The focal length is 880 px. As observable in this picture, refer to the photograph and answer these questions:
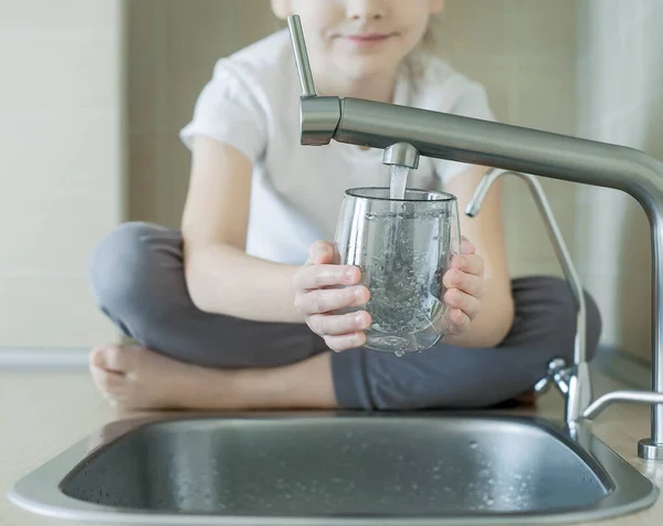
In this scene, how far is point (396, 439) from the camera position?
971 millimetres

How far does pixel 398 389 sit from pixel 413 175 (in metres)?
0.36

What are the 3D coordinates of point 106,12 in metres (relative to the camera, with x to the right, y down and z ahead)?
(-0.40, -0.45, 1.57)

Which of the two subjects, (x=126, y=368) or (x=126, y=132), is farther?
(x=126, y=132)

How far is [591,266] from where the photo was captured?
64.2 inches

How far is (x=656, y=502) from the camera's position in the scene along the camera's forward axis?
678 mm

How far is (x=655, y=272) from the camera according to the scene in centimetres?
80

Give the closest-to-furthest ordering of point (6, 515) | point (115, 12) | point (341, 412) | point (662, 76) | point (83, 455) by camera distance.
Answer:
point (6, 515)
point (83, 455)
point (341, 412)
point (662, 76)
point (115, 12)

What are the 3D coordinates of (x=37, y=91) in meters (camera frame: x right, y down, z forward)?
(-0.53, -0.31, 1.58)

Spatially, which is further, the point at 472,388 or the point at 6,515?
the point at 472,388

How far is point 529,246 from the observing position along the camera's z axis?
5.66 feet

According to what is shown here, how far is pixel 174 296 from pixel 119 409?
166mm

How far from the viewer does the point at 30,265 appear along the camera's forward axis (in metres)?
1.59

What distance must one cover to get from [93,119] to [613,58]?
3.02 ft

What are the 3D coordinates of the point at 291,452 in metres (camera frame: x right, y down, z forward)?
(-0.04, 0.21, 0.97)

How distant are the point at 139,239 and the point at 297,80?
1.21ft

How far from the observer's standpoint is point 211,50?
5.55 feet

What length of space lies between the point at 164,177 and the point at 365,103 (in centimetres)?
109

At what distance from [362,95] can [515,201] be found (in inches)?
21.9

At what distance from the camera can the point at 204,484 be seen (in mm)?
935

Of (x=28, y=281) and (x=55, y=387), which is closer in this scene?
(x=55, y=387)

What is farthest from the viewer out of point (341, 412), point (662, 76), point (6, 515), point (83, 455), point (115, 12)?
point (115, 12)

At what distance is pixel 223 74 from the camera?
1.29 meters
